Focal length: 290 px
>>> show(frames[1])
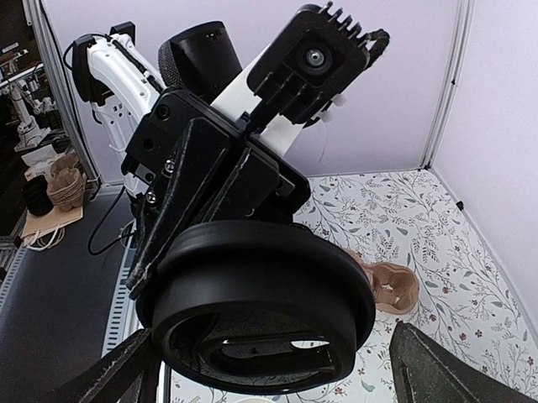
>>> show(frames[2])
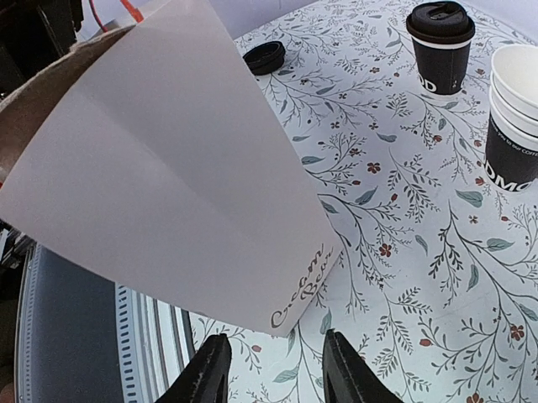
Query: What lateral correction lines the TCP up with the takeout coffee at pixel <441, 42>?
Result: right: 19.3 cm
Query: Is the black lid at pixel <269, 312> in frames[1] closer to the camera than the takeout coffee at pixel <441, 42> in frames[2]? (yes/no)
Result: yes
